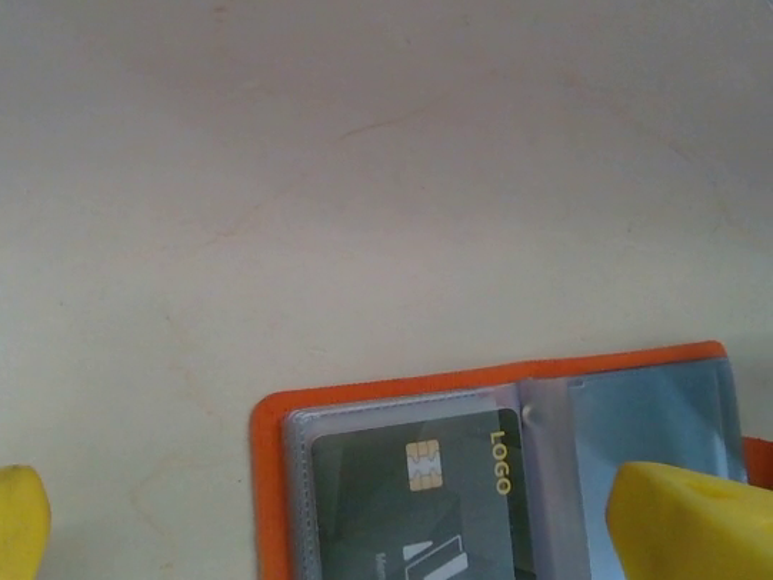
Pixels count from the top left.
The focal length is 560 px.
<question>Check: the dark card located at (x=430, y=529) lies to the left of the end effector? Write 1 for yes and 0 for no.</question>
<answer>0</answer>
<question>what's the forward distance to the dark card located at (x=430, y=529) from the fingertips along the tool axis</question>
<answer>approx. 0.024 m</answer>
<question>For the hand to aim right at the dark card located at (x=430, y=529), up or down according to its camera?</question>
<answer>down</answer>
